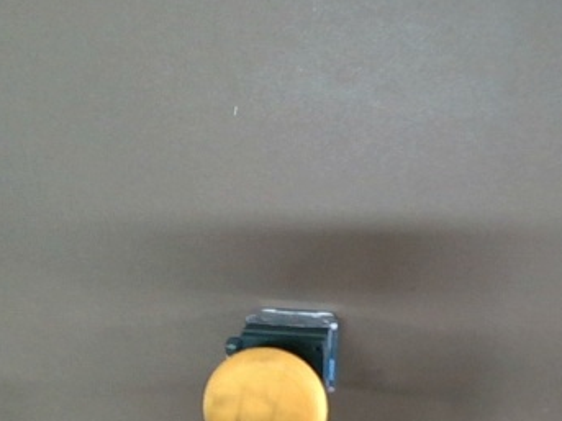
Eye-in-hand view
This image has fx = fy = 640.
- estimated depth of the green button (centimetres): can't see any green button
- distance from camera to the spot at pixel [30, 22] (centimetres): 28
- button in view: yes
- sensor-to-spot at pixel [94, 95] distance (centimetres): 28
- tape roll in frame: no
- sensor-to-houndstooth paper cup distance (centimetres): not in view
